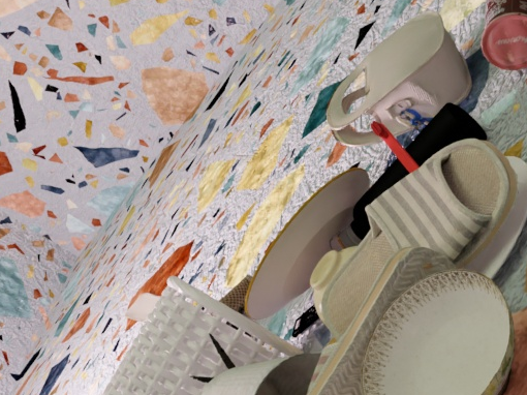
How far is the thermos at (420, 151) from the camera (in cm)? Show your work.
Edge pixels: (349, 226), (478, 123)
True size across the line of sight ≈ 19.4 cm
Size in pixels = √((478 - 349)² + (226 - 123)²) = 165 px
Focal length ≈ 950 px
Distance from the camera = focal length · true size / size in pixels = 950 · 19.4 / 165 = 111.7 cm
